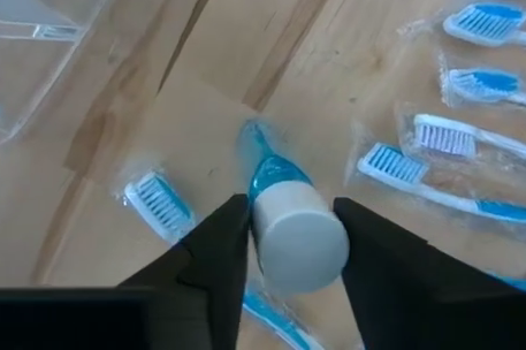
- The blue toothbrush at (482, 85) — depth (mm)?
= 165
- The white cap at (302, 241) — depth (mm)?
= 87
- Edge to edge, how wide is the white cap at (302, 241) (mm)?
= 21
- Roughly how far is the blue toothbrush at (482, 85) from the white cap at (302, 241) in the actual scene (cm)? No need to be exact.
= 13
